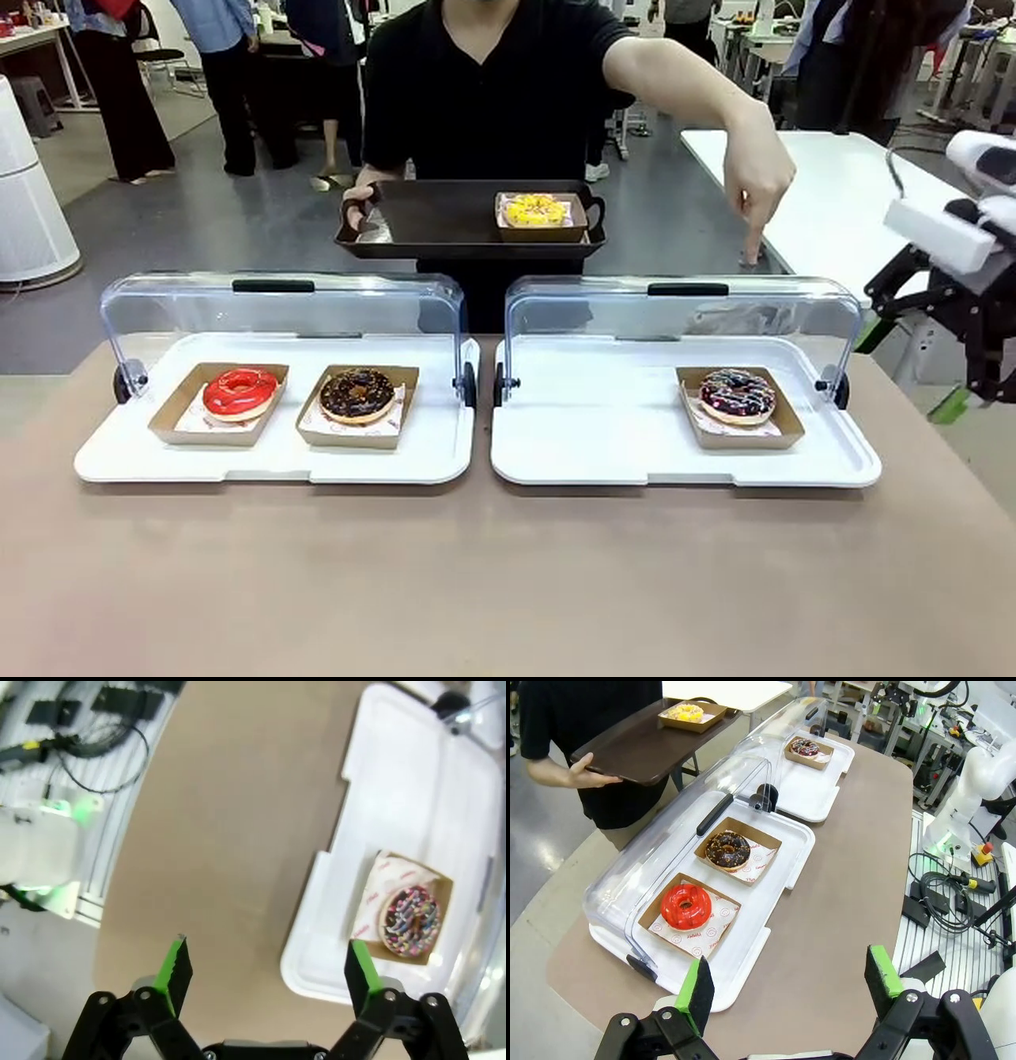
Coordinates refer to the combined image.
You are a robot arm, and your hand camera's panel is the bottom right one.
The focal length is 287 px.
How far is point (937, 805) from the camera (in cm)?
228.1
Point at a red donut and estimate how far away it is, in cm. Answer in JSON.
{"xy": [685, 905], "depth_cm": 50.5}
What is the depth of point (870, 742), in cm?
238.8
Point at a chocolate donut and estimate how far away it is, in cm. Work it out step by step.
Pixel: (728, 849)
Edge pixels: (705, 850), (749, 850)
Apparent size = 749 - 705 = 44 px
Real size ~ 9.3 cm
Depth = focal length * real size / apparent size = 287 * 9.3 / 44 = 60.7 cm
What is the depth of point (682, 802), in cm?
46.2
